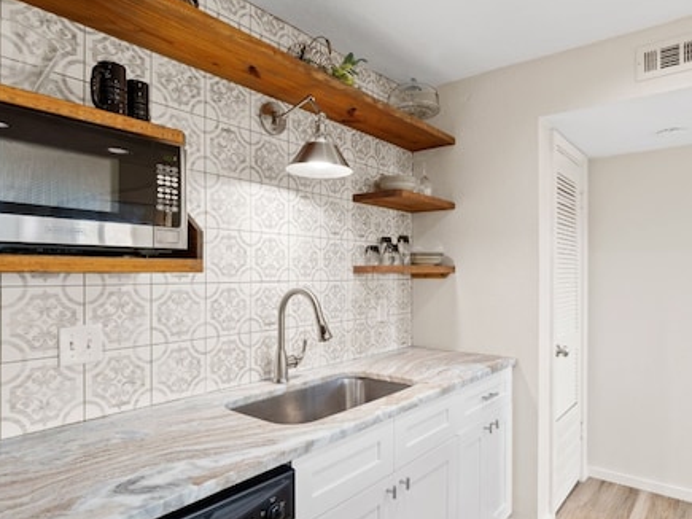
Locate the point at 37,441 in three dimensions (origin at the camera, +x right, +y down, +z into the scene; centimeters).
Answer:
(-84, 50, 129)

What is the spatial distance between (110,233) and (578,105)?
7.19 feet

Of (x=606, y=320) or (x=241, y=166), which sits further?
(x=606, y=320)

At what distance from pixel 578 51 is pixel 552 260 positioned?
3.49 feet

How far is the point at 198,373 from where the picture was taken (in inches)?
69.0

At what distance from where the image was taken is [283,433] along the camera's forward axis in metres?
1.34

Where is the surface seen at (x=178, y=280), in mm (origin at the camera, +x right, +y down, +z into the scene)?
(-600, 81, 1712)

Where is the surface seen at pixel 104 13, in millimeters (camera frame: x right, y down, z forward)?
(-709, -720, 1436)

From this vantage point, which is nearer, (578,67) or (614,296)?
(578,67)

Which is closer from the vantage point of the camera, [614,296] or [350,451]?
[350,451]

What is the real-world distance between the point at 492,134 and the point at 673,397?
1994 mm

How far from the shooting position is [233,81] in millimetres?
1919

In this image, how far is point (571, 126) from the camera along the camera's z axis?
2.55 meters

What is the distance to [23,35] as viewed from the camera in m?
1.39

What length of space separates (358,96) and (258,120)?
0.44 m

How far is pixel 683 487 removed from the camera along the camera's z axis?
276 centimetres

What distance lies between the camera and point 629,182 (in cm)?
302

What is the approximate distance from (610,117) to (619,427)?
2.01 metres

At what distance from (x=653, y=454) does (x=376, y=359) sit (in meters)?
1.98

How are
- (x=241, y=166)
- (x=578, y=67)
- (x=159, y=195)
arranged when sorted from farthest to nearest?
1. (x=578, y=67)
2. (x=241, y=166)
3. (x=159, y=195)

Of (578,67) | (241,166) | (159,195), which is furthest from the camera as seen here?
(578,67)

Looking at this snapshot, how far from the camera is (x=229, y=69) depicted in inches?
70.7

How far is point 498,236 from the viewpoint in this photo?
258 cm
